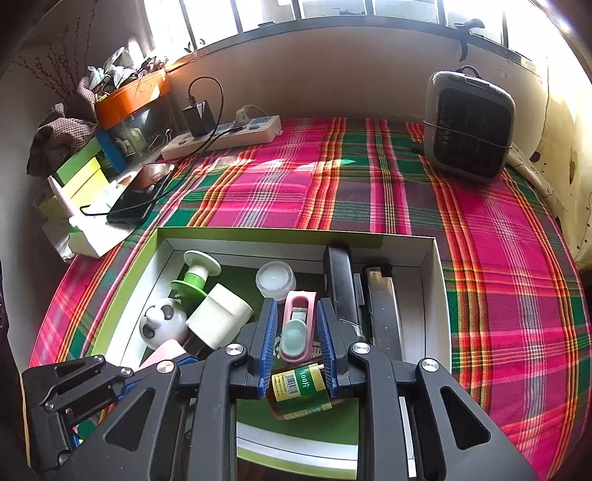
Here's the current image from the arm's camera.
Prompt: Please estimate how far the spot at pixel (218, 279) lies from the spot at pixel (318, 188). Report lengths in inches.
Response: 5.6

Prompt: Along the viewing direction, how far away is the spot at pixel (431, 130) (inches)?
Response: 8.2

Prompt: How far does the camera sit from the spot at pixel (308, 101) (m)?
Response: 0.403

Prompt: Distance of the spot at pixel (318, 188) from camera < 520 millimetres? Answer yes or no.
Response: yes

